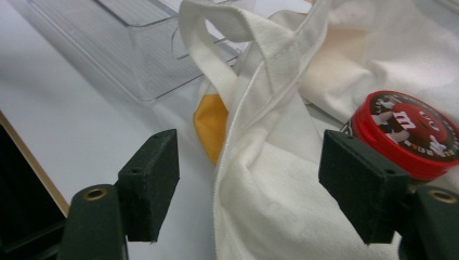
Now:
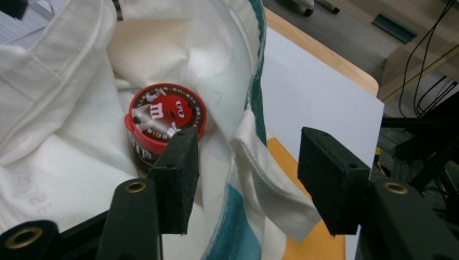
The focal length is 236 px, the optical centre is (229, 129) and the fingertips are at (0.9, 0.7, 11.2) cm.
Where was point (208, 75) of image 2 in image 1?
[433, 85]
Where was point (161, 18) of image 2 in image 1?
[348, 29]
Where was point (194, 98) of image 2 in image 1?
[433, 109]
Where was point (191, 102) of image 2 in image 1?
[433, 114]
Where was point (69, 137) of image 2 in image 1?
[279, 145]
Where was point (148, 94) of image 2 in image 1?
[382, 101]
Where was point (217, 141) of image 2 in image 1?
out of view
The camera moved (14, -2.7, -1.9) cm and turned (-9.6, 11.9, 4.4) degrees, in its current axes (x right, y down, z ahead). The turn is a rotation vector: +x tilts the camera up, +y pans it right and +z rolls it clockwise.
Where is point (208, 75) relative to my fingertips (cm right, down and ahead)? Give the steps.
Match in image 1: (433, 85)
Lens distortion: small
Corrected for the turn = (433, 85) rotated by (9.6, -11.9, -4.4) degrees = (362, 39)
Disparity in x = 362 - 208 = 154 px
Pixels from centre = 362 - 229 = 133 px
Depth = (focal length * move right - pixels from centre * move ahead) / disparity = (236 * 14 - 133 * (-1.9)) / 154 = (3304 - (-252.7)) / 154 = 3556.7 / 154 = 23.1 cm
Right of the camera = (x - centre x) * depth / focal length = (208 - 229) * 23.1 / 236 = -2.1 cm
Down from the camera = (y - centre y) * depth / focal length = (75 - 129) * 23.1 / 236 = -5.3 cm
From the fingertips = (right, down, depth) - fingertips = (-2.1, -5.3, 23.1) - (0.9, 0.7, 11.2) = (-3.0, -6.0, 11.9) cm
Is that point where the fingertips would close? no
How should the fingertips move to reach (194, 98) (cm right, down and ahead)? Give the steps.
Match in image 1: (433, 109)
Lens distortion: small
Corrected for the turn = (433, 109) rotated by (9.6, -11.9, -4.4) degrees = (361, 61)
Disparity in x = 361 - 194 = 167 px
Pixels from centre = 361 - 229 = 132 px
Depth = (focal length * move right - pixels from centre * move ahead) / disparity = (236 * 14 - 132 * (-1.9)) / 167 = (3304 - (-250.8)) / 167 = 3554.8 / 167 = 21.3 cm
Right of the camera = (x - centre x) * depth / focal length = (194 - 229) * 21.3 / 236 = -3.2 cm
Down from the camera = (y - centre y) * depth / focal length = (98 - 129) * 21.3 / 236 = -2.8 cm
From the fingertips = (right, down, depth) - fingertips = (-3.2, -2.8, 21.3) - (0.9, 0.7, 11.2) = (-4.1, -3.5, 10.1) cm
Is that point where the fingertips would close? no
